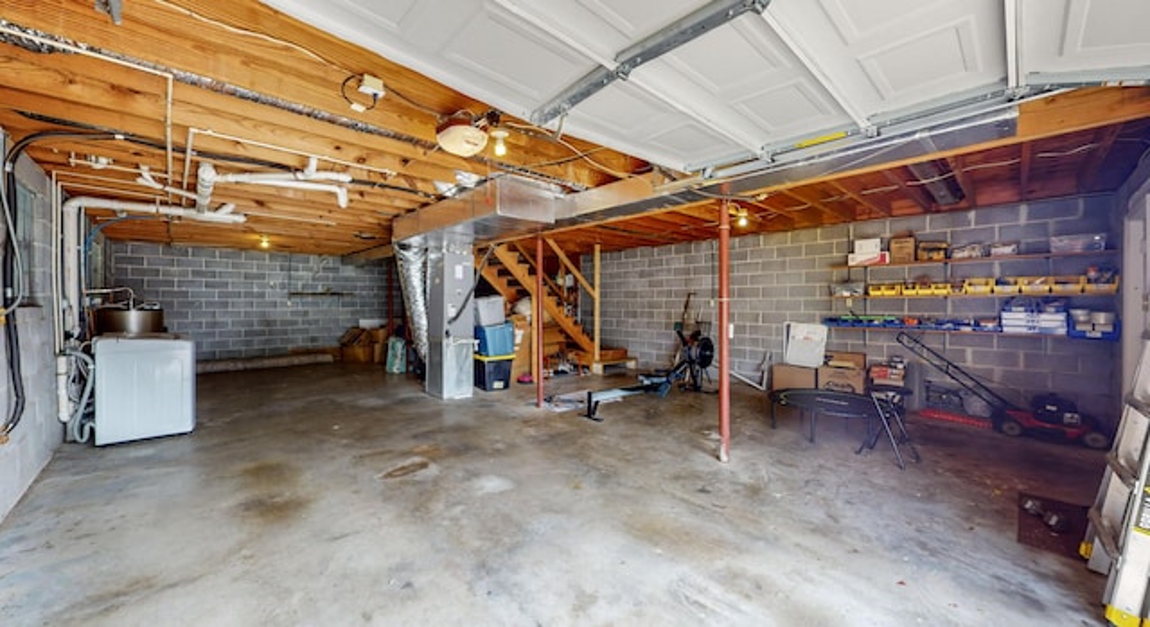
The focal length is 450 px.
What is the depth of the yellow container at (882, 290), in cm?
483.4
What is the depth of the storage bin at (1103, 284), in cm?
362.3
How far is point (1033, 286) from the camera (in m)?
3.932
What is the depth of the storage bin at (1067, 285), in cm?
378.3
